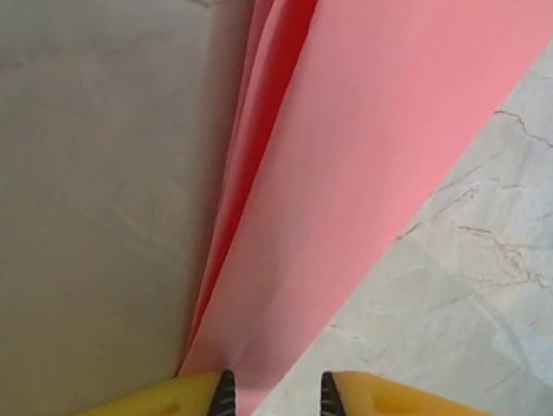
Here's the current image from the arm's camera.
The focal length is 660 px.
From where the picture was taken, pixel column 535, row 352 is about 224 mm away.
From where the picture was taken, pixel column 215, row 238 is about 81 mm away.
From where the picture was taken, pixel column 410, row 268 is about 125 mm away.
From where the picture was taken, pixel column 221, row 170 is about 77 mm away.
From where the picture was taken, pixel column 368, row 169 is about 98 mm away.
From where the picture was taken, pixel column 505, row 170 is about 136 mm away.
